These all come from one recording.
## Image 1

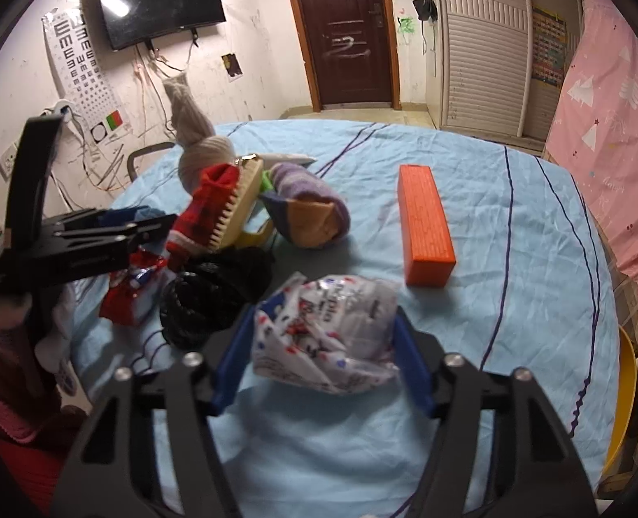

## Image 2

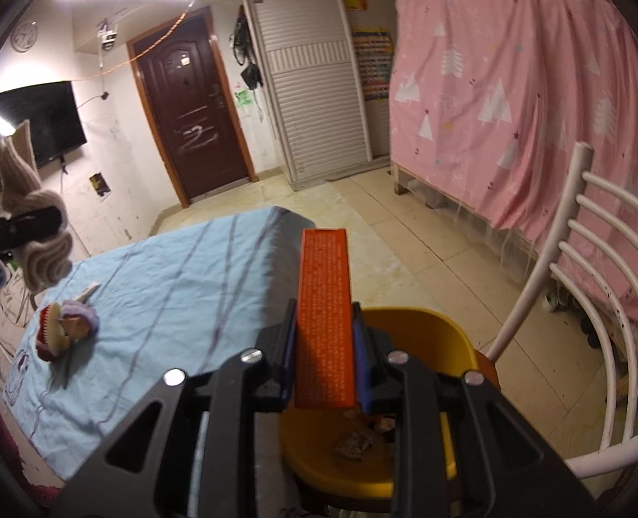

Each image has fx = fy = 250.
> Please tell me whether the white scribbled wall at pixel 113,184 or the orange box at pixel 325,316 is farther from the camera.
white scribbled wall
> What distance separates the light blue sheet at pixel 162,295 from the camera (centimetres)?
23.6
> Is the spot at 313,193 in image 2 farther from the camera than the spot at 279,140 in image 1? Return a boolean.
True
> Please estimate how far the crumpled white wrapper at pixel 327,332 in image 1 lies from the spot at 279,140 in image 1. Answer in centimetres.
25.7
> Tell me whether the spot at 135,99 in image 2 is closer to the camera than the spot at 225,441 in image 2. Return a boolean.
False
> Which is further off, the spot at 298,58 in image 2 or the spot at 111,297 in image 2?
spot at 298,58 in image 2
